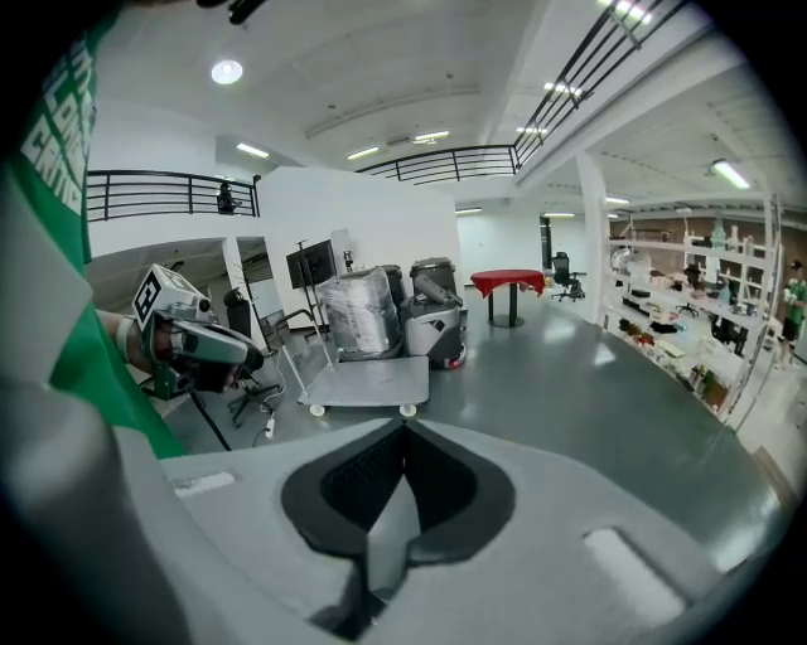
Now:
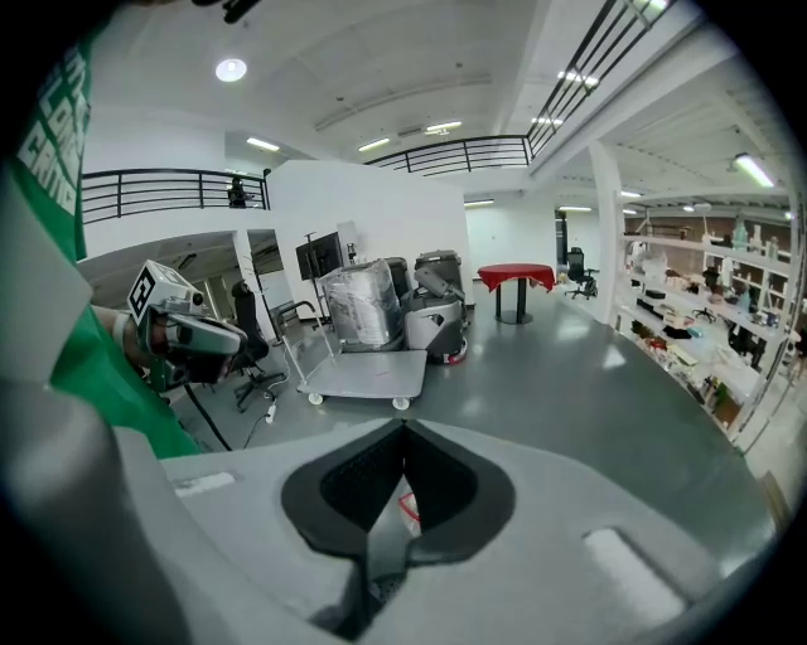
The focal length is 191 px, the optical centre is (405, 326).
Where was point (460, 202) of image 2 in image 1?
[452, 210]
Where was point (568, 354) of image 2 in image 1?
[559, 355]
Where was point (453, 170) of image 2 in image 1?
[442, 179]
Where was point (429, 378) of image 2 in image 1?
[432, 384]
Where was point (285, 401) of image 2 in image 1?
[284, 413]
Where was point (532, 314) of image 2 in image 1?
[524, 317]
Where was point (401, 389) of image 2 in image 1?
[407, 396]
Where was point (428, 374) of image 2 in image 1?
[431, 380]
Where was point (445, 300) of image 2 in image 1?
[445, 306]
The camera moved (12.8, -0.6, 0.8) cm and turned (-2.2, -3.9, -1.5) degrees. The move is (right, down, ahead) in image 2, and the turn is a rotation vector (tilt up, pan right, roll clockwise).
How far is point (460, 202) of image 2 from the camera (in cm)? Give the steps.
Same point in image 1: (452, 210)
Lens distortion: too large to triangulate
Estimated depth ~ 260.0 cm
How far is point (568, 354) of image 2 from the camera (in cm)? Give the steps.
Same point in image 1: (559, 355)
Lens distortion: too large to triangulate
Estimated depth ~ 158.0 cm
